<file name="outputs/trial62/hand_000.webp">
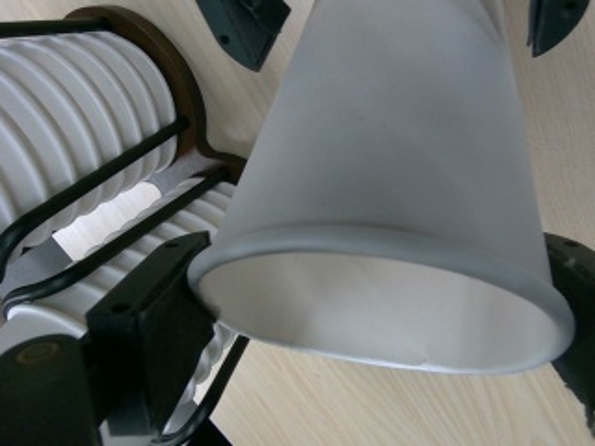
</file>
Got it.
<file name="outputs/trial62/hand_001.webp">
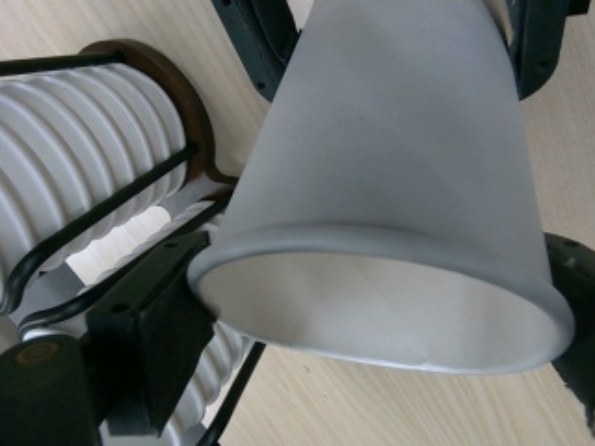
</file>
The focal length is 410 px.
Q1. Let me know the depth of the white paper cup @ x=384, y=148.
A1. 6.0 cm

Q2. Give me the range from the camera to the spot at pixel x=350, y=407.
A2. 33.5 cm

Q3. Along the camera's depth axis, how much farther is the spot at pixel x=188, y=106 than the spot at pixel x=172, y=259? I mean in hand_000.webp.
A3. 15.6 cm

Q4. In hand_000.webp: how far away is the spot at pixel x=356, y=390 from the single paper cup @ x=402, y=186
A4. 31.4 cm

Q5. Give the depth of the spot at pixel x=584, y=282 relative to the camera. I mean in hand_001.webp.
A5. 6.2 cm

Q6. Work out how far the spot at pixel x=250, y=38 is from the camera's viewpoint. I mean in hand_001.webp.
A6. 11.3 cm

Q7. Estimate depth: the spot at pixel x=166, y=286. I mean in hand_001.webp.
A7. 7.2 cm

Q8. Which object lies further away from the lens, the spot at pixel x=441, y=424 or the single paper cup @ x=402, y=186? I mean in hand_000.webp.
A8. The spot at pixel x=441, y=424

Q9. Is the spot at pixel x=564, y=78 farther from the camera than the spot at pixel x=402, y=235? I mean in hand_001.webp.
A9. Yes

